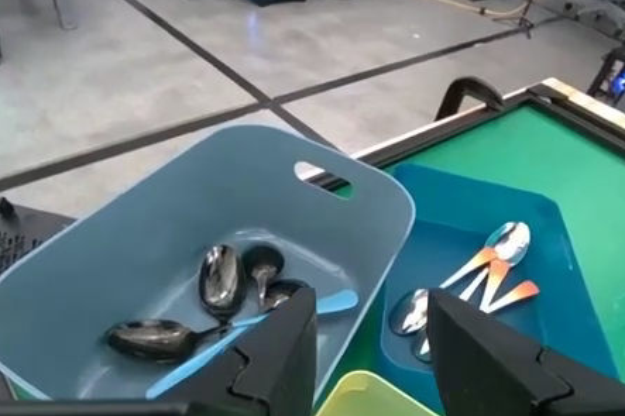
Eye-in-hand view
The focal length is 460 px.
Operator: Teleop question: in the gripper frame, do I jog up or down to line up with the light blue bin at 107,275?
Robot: down
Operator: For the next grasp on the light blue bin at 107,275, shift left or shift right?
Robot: left
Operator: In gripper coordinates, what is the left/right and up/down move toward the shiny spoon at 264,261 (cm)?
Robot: left 7.2 and down 11.6
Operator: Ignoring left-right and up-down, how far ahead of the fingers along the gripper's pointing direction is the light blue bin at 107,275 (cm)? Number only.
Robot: 19.4
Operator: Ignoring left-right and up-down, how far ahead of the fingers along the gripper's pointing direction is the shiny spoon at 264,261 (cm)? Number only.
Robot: 28.9
